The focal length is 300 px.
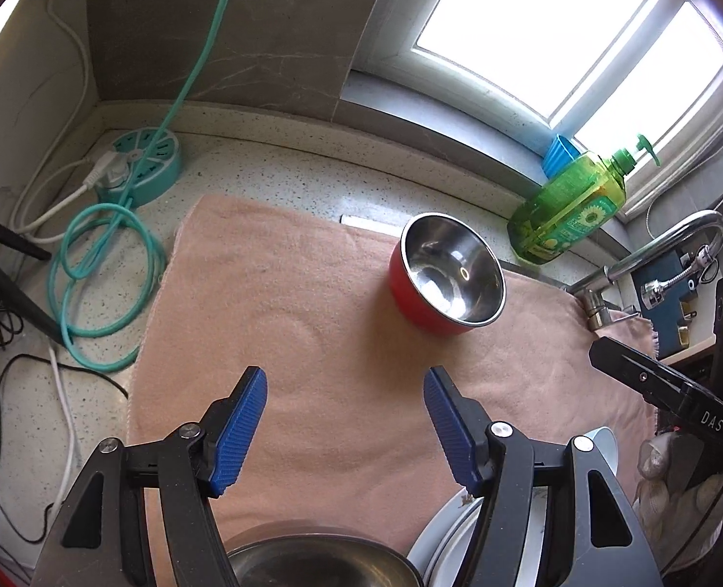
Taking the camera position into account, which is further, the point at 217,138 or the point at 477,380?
the point at 217,138

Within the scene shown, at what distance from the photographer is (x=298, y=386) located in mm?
207

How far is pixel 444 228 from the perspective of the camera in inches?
10.37

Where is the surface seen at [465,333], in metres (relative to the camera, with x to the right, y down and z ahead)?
(0.101, 0.039, 0.276)

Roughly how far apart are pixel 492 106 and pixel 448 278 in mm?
325

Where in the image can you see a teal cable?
[104, 266]

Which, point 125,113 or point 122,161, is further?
point 125,113

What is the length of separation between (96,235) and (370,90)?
1.222 feet

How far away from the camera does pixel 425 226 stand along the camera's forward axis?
0.255 meters

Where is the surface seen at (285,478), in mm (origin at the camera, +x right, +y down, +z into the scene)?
(-52, 132, 178)

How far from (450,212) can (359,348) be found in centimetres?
25.8

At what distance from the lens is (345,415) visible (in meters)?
0.209

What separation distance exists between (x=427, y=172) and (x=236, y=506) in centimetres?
42.1

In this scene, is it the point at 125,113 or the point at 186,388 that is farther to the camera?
the point at 125,113

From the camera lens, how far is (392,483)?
0.653 feet

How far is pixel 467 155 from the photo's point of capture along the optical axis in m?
0.355

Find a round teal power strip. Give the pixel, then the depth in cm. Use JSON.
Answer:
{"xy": [145, 170], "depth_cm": 23.4}

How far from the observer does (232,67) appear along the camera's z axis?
24.1 cm

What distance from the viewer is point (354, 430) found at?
0.206 meters
